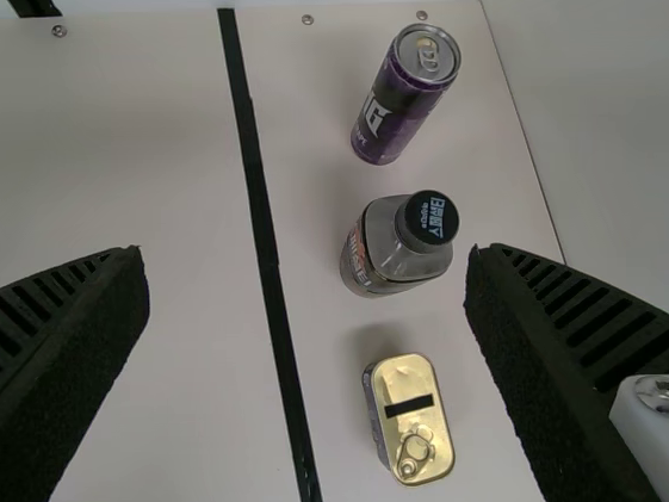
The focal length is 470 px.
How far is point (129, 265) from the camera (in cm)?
10.1
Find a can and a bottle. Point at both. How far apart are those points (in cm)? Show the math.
Can: pixel (423, 59), depth ≈ 35.8 cm
Bottle: pixel (396, 249), depth ≈ 32.6 cm
Offset in the image plane ≈ 14.7 cm
Depth offset = 35.8 - 32.6 = 3.2 cm
Distance = sqrt(offset in the image plane^2 + depth offset^2) = sqrt(14.7^2 + 3.2^2) = 15.0 cm
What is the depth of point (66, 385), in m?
0.076
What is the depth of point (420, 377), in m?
0.393
